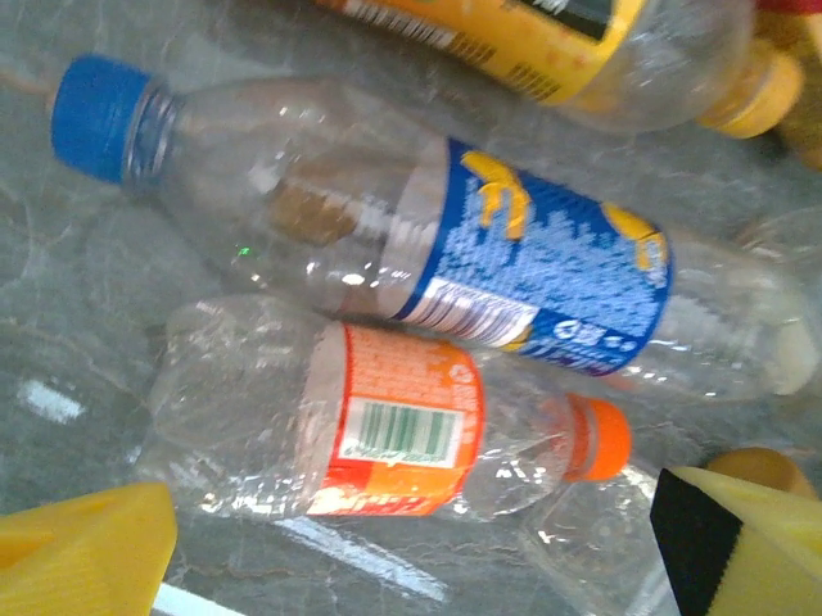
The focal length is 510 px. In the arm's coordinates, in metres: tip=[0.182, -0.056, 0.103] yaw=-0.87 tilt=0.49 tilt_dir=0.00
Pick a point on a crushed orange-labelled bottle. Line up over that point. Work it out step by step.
Crushed orange-labelled bottle: pixel (398, 430)
Spot straight below the gripper: (363, 431)
Gap right in the image: about 0.010 m
Gap up in the image: about -0.001 m
Image right, in the arm's axes = (cos(yaw), sin(yaw)) = (cos(-0.87), sin(-0.87)) = (0.645, -0.764)
Image up, in the arm's axes = (-sin(yaw), cos(yaw)) = (0.764, 0.645)
Move = gap right * image right + gap up * image up = 0.010 * (0.645, -0.764) + (-0.001) * (0.764, 0.645) = (0.006, -0.008) m
Goal = tip + move = (0.182, -0.056) + (0.006, -0.008) = (0.188, -0.064) m
Length of the move = sqrt(0.006^2 + (-0.008)^2) = 0.010 m
Already lined up (within 0.02 m)? 0.010 < 0.02, so yes
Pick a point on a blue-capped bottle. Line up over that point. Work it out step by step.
Blue-capped bottle: pixel (540, 282)
Spot straight below the gripper: (363, 431)
Gap right in the image: about 0.051 m
Gap up in the image: about 0.038 m
Image right, in the arm's axes = (cos(yaw), sin(yaw)) = (cos(-0.87), sin(-0.87)) = (0.645, -0.764)
Image up, in the arm's axes = (-sin(yaw), cos(yaw)) = (0.764, 0.645)
Move = gap right * image right + gap up * image up = 0.051 * (0.645, -0.764) + 0.038 * (0.764, 0.645) = (0.062, -0.014) m
Goal = tip + move = (0.182, -0.056) + (0.062, -0.014) = (0.244, -0.070) m
Length of the move = sqrt(0.062^2 + (-0.014)^2) = 0.064 m
Already lined up (within 0.02 m)? 0.064 >= 0.02, so no
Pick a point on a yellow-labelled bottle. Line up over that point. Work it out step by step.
Yellow-labelled bottle: pixel (514, 39)
Spot straight below the gripper: (363, 431)
Gap right in the image: about 0.051 m
Gap up in the image: about 0.109 m
Image right, in the arm's axes = (cos(yaw), sin(yaw)) = (cos(-0.87), sin(-0.87)) = (0.645, -0.764)
Image up, in the arm's axes = (-sin(yaw), cos(yaw)) = (0.764, 0.645)
Move = gap right * image right + gap up * image up = 0.051 * (0.645, -0.764) + 0.109 * (0.764, 0.645) = (0.116, 0.031) m
Goal = tip + move = (0.182, -0.056) + (0.116, 0.031) = (0.298, -0.025) m
Length of the move = sqrt(0.116^2 + 0.031^2) = 0.120 m
Already lined up (within 0.02 m)? 0.120 >= 0.02, so no
